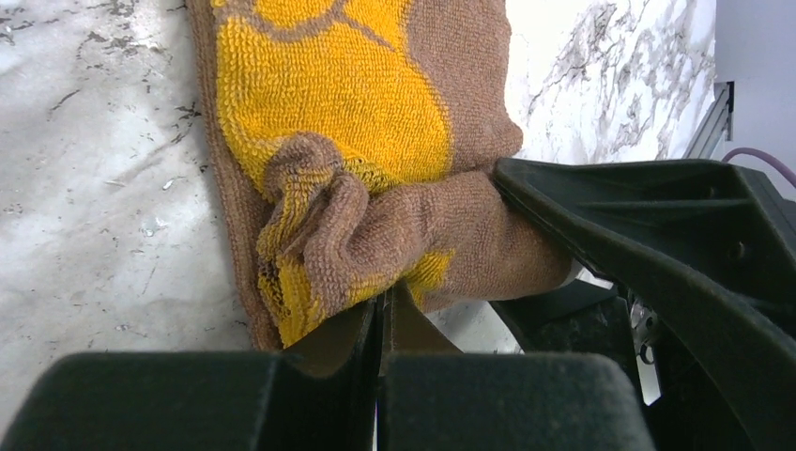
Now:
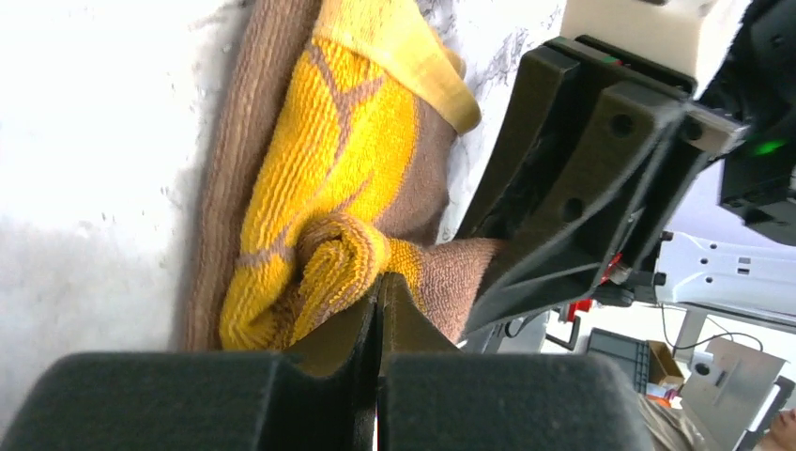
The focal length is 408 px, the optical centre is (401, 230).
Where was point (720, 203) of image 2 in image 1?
out of view
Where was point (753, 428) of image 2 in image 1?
out of view
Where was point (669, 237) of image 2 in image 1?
out of view
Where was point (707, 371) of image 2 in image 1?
out of view
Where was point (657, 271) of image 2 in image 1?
out of view
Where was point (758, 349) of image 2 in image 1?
out of view
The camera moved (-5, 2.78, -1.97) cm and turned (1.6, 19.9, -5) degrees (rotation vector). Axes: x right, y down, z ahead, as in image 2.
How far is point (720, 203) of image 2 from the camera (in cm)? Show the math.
In image 1: out of view, so can't triangulate
Estimated depth ≈ 22.1 cm
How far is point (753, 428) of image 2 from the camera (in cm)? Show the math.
In image 1: out of view, so can't triangulate
Estimated depth ≈ 60.9 cm
